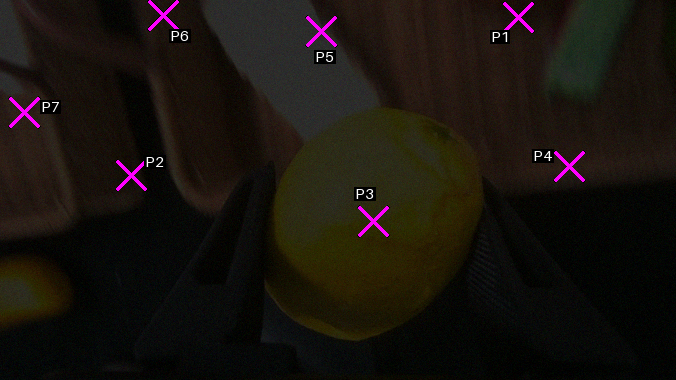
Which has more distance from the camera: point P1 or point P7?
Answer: Point P7.
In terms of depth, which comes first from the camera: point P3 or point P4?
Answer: Point P3.
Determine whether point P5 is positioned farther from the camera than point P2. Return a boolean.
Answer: False
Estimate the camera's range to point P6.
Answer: 19.8 cm.
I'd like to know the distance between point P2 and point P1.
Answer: 30.8 cm.
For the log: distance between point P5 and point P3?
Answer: 14.8 cm.
